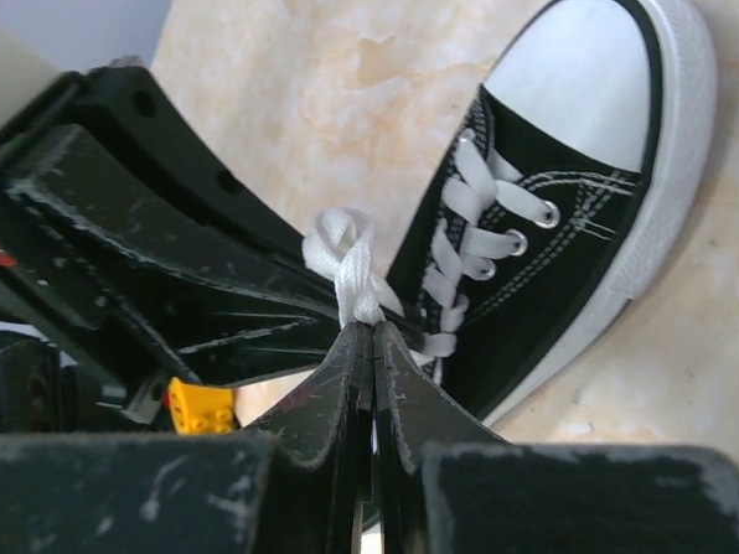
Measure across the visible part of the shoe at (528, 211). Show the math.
Real size ≈ 12.4 cm
Edge pixels: (422, 312), (710, 41)
Apparent size = √((710 - 422)² + (312 - 41)²) = 395 px
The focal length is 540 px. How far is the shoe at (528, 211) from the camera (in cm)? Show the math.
Distance = focal length × real size / apparent size = 540 × 12.4 / 395 = 17.0 cm
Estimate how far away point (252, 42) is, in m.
0.398
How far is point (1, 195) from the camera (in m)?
0.127
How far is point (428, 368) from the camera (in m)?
0.194
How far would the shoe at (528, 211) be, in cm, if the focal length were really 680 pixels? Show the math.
Distance = focal length × real size / apparent size = 680 × 12.4 / 395 = 21.3 cm
